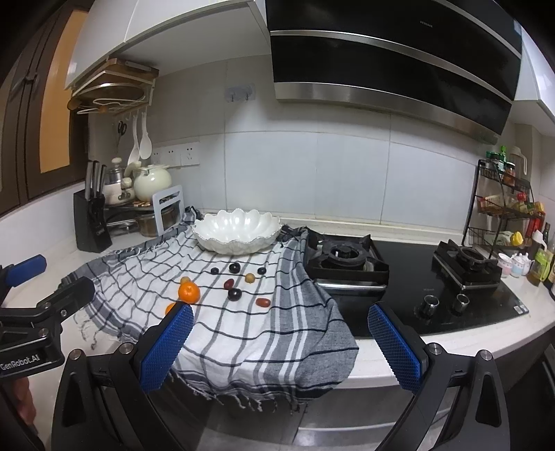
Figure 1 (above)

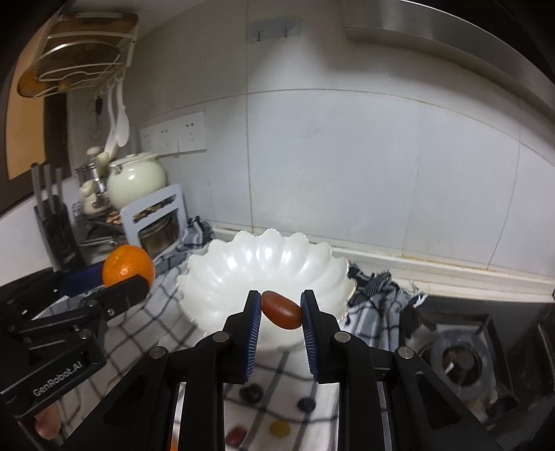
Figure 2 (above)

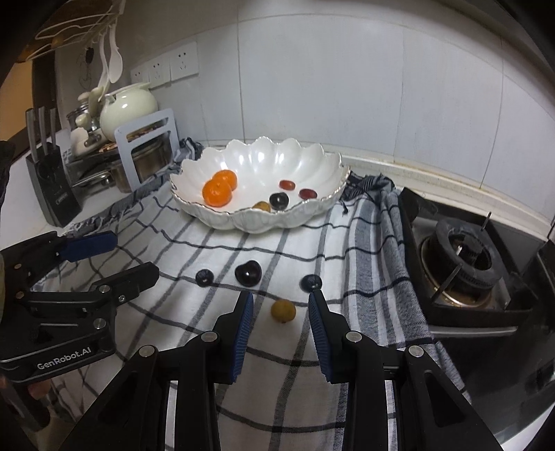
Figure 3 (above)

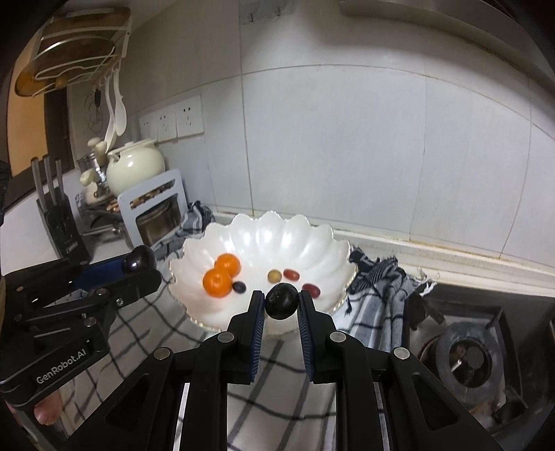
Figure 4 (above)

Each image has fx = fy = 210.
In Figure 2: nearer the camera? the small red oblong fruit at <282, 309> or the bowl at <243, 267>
The closer one is the small red oblong fruit.
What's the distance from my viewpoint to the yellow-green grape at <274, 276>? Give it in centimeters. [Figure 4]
Close to 34.5 cm.
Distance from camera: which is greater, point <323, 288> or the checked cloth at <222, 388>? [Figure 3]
It would be point <323, 288>.
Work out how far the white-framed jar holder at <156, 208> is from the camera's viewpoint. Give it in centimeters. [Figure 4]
The white-framed jar holder at <156, 208> sits about 43.7 cm away.
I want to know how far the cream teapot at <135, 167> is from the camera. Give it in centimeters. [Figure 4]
Maybe 37.4 cm.
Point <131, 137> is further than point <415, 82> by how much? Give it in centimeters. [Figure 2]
Around 25.1 cm deeper.
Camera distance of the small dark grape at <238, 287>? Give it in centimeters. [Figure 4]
32.8 cm or so.
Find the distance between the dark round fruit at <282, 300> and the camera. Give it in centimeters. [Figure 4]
11.4 cm, roughly.
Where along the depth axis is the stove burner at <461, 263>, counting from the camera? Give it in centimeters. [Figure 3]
About 17.1 cm from the camera.
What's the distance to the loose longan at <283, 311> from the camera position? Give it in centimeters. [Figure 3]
Somewhere near 18.7 cm.
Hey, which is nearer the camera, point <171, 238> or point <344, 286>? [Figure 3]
point <344, 286>
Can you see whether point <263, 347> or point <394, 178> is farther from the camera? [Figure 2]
Point <394, 178> is deeper.
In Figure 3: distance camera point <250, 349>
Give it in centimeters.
17.2 cm from the camera.
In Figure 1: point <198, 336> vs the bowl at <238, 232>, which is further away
It's the bowl at <238, 232>.
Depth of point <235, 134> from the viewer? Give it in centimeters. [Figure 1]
I'd estimate 69.5 cm.
